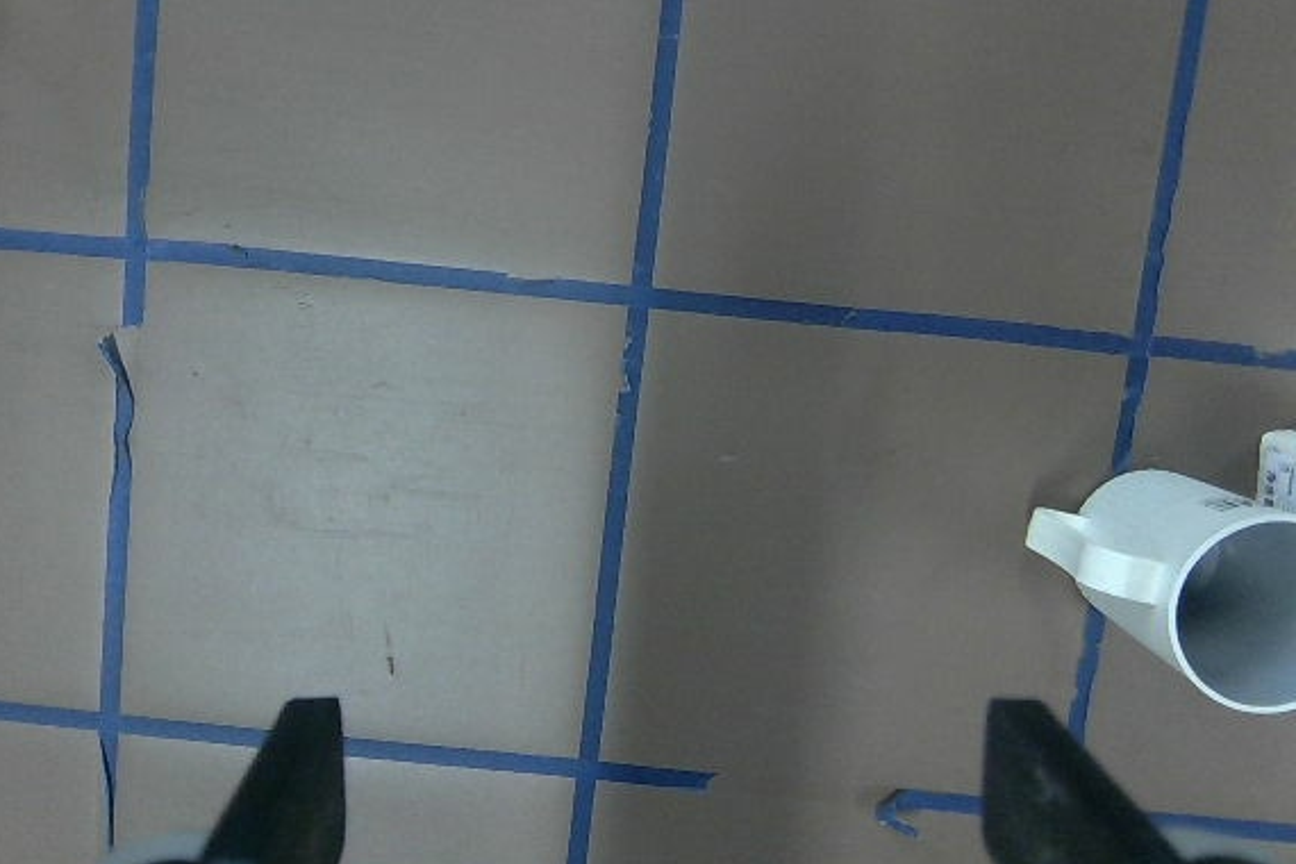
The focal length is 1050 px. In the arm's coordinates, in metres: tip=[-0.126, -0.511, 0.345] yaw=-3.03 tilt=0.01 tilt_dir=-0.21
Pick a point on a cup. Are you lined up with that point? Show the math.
Cup: pixel (1206, 605)
Spot straight below the gripper: (606, 392)
Error right in the picture ≈ 0.283 m
Error up in the picture ≈ -0.102 m
Picture right, in the arm's axes = (cos(yaw), sin(yaw)) = (cos(-3.03), sin(-3.03)) = (-0.994, -0.111)
Picture up, in the arm's axes = (-sin(yaw), cos(yaw)) = (0.111, -0.994)
Move = error right * picture right + error up * picture up = 0.283 * (-0.994, -0.111) + (-0.102) * (0.111, -0.994) = (-0.293, 0.070) m
Goal = tip + move = (-0.126, -0.511) + (-0.293, 0.070) = (-0.419, -0.441) m
Distance to move = sqrt((-0.293)^2 + 0.070^2) = 0.301 m
Lined up (within 0.02 m)? 0.301 >= 0.02, so no
